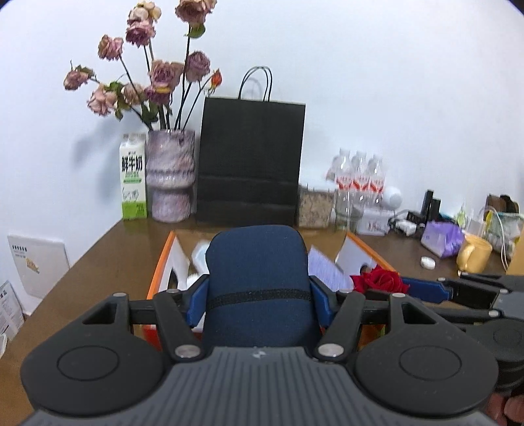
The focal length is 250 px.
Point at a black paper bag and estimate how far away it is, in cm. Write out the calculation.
Position in the image: (250, 141)
Edges: (200, 145), (300, 155)
Size in the image = sqrt((300 - 200)^2 + (155 - 145)^2) = 100 px
Actual size ≈ 25.7 cm
Depth = focal length * actual size / size in the image = 250 * 25.7 / 100 = 64.2 cm
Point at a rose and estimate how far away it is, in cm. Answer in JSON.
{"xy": [199, 62], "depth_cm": 45.1}
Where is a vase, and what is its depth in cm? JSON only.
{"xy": [170, 150], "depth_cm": 56.6}
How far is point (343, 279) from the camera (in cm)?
34.9
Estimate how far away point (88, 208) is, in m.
0.715
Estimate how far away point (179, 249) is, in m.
0.404
